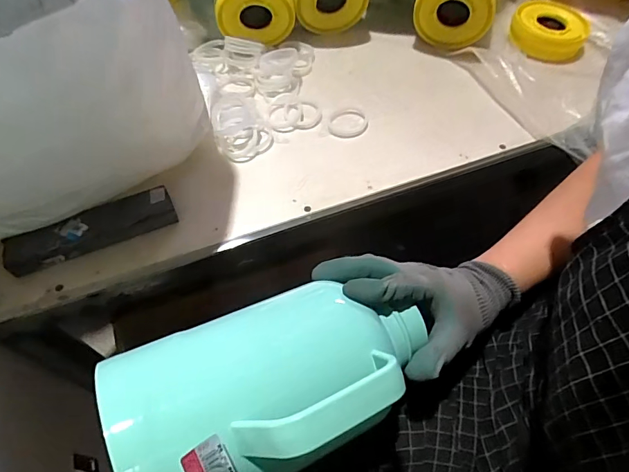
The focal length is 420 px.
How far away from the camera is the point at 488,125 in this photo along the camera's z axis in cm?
70.7

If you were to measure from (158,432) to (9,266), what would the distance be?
1.155 feet

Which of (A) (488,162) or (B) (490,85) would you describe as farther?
(B) (490,85)

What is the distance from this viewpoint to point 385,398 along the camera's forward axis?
270 mm

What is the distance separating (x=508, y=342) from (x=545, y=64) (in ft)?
2.031

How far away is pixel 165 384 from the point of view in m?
0.310

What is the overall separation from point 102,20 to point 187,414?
32.9 cm

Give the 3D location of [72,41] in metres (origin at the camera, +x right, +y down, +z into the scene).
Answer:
(-0.193, -0.155, 0.336)

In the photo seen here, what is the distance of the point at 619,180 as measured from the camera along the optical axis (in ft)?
0.929

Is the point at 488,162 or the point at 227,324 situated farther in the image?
the point at 488,162

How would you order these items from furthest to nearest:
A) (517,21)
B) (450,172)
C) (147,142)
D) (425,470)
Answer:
(517,21), (450,172), (147,142), (425,470)

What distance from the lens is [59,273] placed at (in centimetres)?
51.9

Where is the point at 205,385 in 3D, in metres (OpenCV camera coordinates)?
(-0.082, 0.111, 0.316)

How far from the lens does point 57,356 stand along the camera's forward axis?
2.036ft

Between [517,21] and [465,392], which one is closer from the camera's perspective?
[465,392]

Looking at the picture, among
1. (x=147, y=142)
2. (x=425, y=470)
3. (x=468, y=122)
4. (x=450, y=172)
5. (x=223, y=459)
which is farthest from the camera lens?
(x=468, y=122)

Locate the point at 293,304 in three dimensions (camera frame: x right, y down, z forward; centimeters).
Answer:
(-1.8, 5.8, 35.6)

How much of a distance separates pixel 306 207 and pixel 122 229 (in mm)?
241

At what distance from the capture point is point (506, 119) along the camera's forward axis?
0.716 meters

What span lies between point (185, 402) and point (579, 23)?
37.46 inches

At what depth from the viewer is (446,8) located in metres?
0.801

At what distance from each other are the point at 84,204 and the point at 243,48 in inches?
16.49

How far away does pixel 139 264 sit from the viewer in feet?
1.743
